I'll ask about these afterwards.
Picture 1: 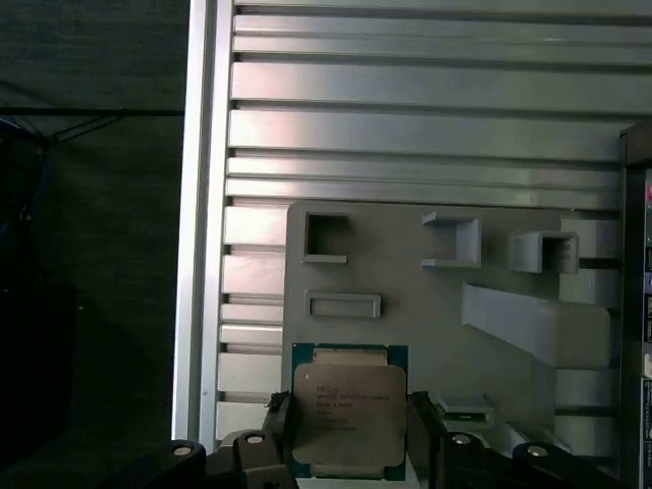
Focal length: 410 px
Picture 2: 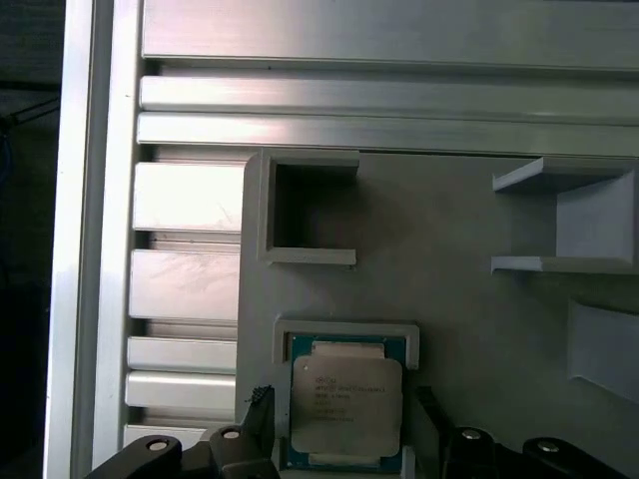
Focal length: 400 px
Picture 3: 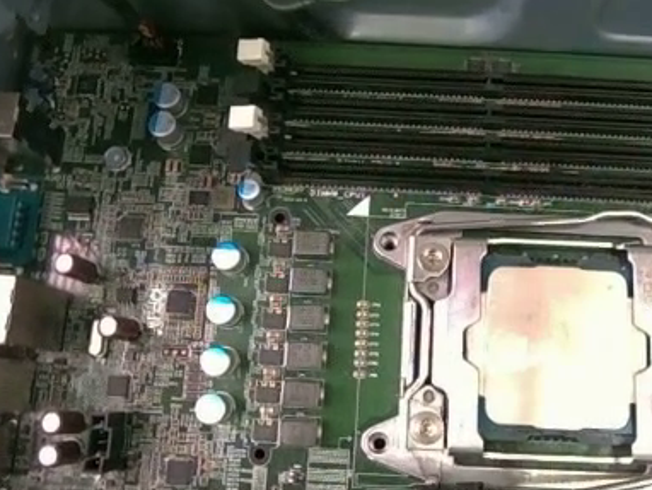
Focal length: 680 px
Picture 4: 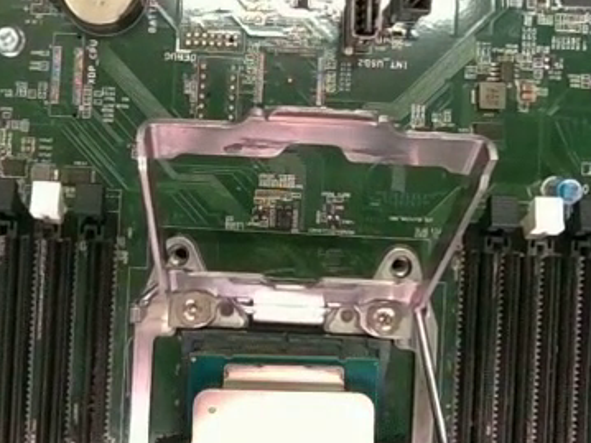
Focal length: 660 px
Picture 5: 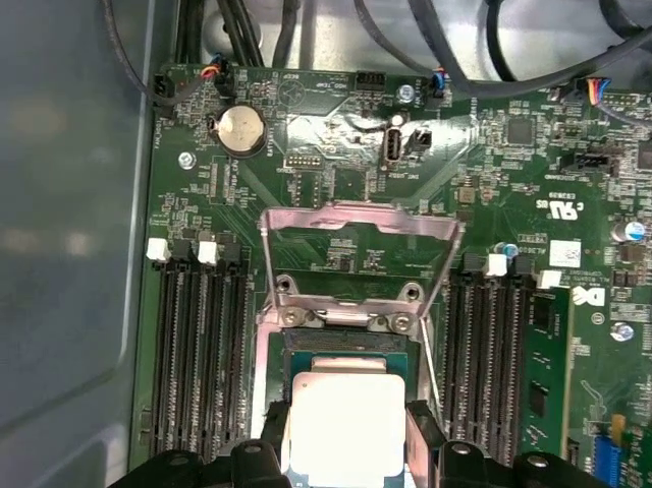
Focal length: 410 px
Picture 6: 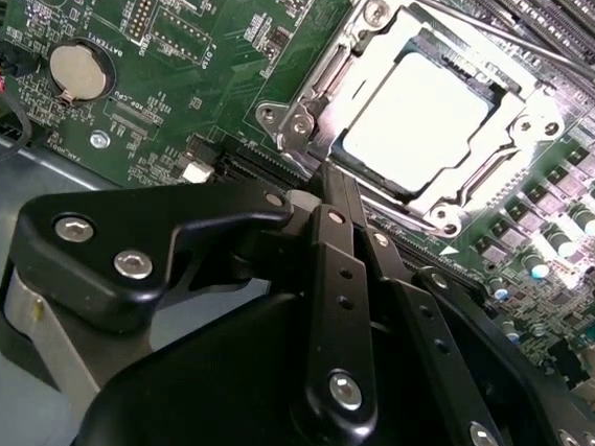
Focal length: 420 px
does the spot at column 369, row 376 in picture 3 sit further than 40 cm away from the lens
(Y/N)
N

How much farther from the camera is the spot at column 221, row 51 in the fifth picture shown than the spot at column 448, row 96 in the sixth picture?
5.1 cm

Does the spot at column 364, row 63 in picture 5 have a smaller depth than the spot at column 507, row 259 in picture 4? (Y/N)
N

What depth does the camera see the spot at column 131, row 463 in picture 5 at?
about 17.4 cm

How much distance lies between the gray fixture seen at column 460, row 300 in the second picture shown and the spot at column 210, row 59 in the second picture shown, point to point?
about 15.4 cm

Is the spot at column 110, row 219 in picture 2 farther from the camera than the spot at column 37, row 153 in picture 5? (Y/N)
Y

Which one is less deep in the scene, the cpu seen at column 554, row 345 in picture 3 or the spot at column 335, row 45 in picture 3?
the cpu seen at column 554, row 345 in picture 3

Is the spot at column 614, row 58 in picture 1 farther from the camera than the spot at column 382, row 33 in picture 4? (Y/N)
Y

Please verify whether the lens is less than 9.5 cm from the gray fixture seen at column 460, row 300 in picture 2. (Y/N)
N

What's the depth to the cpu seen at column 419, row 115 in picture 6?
about 14.9 cm

